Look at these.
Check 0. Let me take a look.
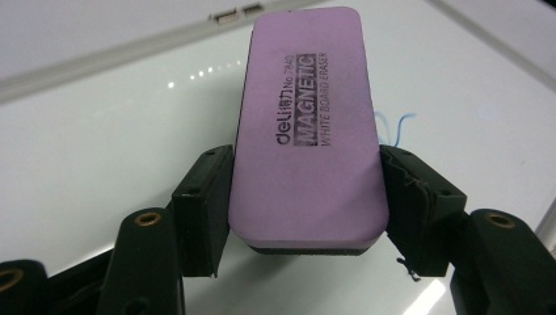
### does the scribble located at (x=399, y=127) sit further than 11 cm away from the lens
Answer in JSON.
{"value": true}

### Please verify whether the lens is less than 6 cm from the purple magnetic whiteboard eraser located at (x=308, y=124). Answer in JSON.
{"value": false}

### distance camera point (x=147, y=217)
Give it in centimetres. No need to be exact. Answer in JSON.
{"value_cm": 7}

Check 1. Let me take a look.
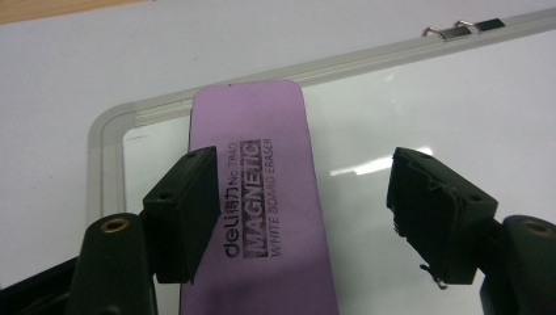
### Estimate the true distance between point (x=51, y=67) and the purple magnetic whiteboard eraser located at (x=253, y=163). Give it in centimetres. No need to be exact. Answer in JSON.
{"value_cm": 17}

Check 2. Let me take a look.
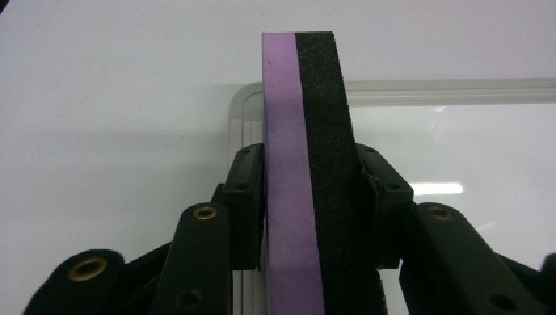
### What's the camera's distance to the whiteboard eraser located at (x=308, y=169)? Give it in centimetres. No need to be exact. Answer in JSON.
{"value_cm": 7}

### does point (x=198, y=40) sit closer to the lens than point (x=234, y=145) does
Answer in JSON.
{"value": false}

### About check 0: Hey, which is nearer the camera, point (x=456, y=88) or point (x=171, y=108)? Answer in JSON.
{"value": "point (x=171, y=108)"}

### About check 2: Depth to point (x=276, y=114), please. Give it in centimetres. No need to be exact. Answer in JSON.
{"value_cm": 8}

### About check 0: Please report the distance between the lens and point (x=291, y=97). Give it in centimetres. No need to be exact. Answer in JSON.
{"value_cm": 11}

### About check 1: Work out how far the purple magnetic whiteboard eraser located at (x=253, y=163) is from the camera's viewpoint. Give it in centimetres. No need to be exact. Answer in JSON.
{"value_cm": 12}

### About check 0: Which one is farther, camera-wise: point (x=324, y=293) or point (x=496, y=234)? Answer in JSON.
{"value": "point (x=324, y=293)"}

